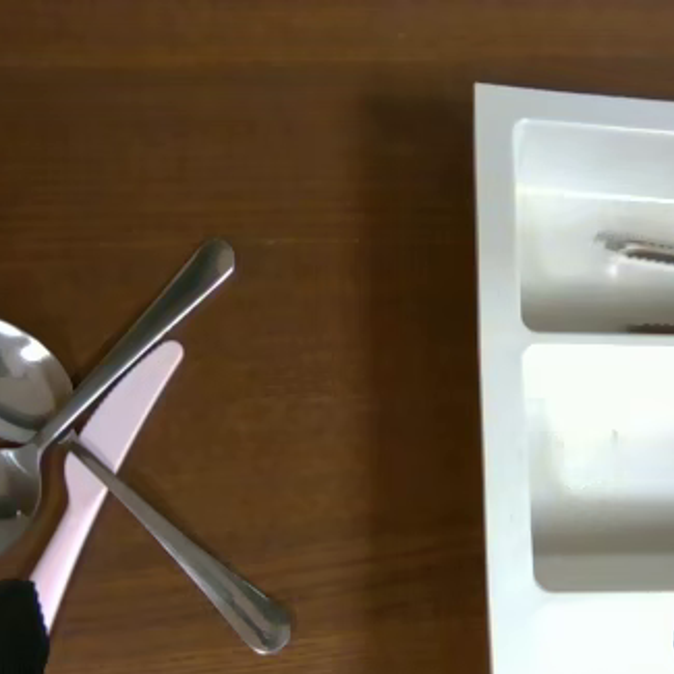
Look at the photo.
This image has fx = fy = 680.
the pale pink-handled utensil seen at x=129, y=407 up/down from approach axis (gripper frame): Down: 70 millimeters.
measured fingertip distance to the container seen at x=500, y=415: 177 millimeters.
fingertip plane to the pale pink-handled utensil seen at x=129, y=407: 187 millimeters.
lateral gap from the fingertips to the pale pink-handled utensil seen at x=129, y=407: Left: 104 millimeters.
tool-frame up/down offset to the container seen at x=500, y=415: Down: 58 millimeters.
